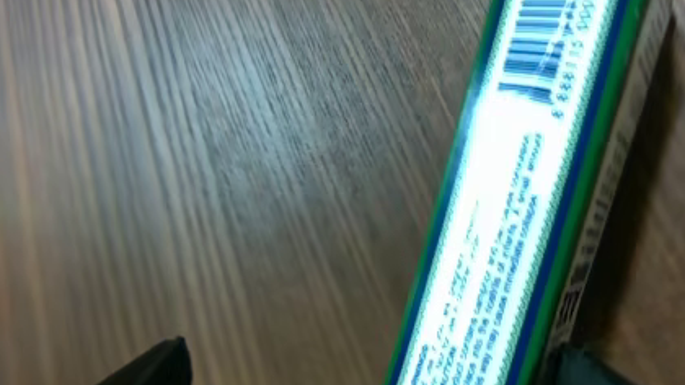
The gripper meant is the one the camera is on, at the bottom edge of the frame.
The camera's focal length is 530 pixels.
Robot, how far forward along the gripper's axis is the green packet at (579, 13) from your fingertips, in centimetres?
1.2 centimetres or so.
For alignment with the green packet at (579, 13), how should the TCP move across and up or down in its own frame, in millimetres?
The alignment correction needed for the green packet at (579, 13) in the tool frame is 32 millimetres to the right and 60 millimetres up.
